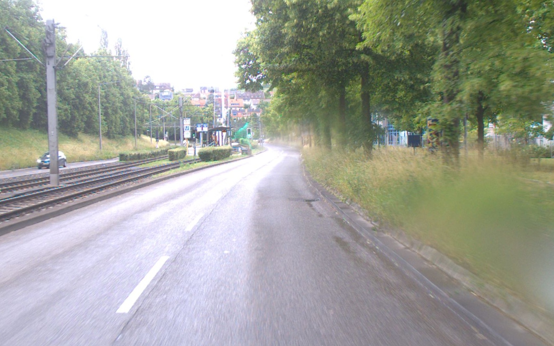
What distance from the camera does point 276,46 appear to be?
20.3 metres

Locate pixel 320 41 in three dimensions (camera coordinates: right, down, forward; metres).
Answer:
(1.41, -4.02, 20.99)

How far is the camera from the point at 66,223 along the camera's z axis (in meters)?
13.3

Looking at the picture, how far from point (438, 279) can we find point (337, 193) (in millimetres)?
12297

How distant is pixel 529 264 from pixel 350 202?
34.7 feet

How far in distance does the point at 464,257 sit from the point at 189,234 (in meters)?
5.22

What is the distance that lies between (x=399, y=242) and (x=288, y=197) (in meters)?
10.1

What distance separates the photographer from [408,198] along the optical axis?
34.4 ft

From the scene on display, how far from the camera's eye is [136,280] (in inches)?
300

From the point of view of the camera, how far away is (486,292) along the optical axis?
6520mm

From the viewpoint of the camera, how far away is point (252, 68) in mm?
30915

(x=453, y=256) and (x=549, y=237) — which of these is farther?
(x=453, y=256)

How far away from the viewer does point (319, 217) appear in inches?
582

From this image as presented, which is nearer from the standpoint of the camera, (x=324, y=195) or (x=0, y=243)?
(x=0, y=243)

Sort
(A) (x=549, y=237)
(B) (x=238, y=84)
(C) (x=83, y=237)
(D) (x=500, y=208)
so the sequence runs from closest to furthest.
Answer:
1. (A) (x=549, y=237)
2. (D) (x=500, y=208)
3. (C) (x=83, y=237)
4. (B) (x=238, y=84)

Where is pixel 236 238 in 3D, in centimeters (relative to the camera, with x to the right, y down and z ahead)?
(-70, 108, 1135)

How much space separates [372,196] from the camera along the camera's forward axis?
13.2 metres

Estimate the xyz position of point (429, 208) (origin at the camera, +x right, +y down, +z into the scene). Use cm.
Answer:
(222, 49, 962)

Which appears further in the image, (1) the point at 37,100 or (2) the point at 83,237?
(1) the point at 37,100

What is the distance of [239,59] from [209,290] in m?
24.3

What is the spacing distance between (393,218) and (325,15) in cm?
885

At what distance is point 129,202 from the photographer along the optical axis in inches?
709

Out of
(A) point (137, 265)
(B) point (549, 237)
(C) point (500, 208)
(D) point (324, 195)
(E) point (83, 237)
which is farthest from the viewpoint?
(D) point (324, 195)
